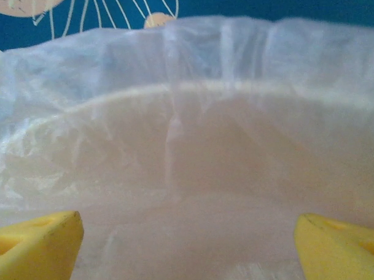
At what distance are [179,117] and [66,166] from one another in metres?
0.111

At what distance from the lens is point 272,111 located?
0.590 ft

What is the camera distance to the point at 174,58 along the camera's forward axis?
8.14 inches

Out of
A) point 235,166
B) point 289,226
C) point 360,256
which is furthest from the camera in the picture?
point 235,166

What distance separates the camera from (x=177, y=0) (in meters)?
0.192

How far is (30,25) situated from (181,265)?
0.842 ft

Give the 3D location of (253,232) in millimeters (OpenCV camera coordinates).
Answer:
(47, 66, 171)

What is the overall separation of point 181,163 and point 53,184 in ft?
0.385

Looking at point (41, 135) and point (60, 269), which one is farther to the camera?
point (41, 135)

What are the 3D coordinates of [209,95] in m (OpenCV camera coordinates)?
(0.018, -0.036, 0.193)

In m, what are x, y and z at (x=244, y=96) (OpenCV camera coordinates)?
(0.044, -0.033, 0.186)

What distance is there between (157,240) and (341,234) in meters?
0.139

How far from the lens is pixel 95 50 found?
0.747ft

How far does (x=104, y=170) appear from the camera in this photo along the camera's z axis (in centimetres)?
20.6

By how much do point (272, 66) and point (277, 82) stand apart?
0.047 ft

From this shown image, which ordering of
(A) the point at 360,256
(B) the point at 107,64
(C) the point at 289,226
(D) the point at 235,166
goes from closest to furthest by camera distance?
(A) the point at 360,256 → (C) the point at 289,226 → (D) the point at 235,166 → (B) the point at 107,64

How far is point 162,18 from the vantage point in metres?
0.208

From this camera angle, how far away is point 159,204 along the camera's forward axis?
0.625 feet

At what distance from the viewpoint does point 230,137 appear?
0.612 feet

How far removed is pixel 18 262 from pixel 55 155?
0.173 metres

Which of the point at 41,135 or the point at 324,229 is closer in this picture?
the point at 324,229

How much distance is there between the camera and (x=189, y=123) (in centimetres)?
19.2
